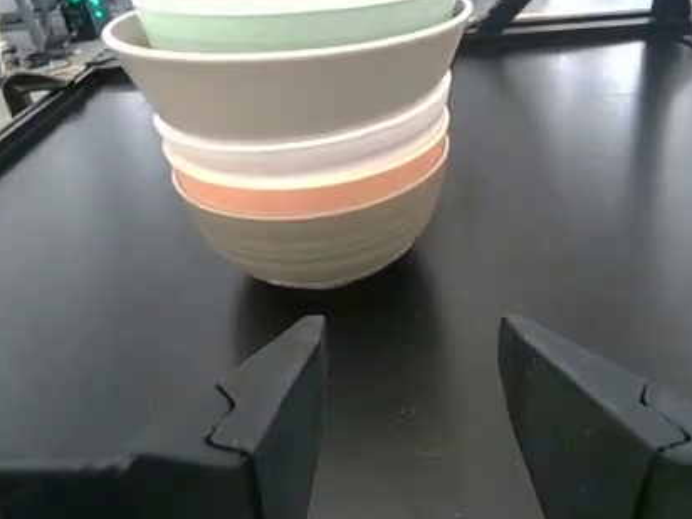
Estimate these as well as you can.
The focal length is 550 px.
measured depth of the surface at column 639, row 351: 25.9 centimetres
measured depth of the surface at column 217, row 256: 36.4 centimetres
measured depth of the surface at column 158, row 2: 21.6 centimetres
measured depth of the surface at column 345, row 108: 21.7 centimetres
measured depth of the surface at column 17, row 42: 502.1 centimetres
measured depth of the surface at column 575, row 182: 39.1 centimetres
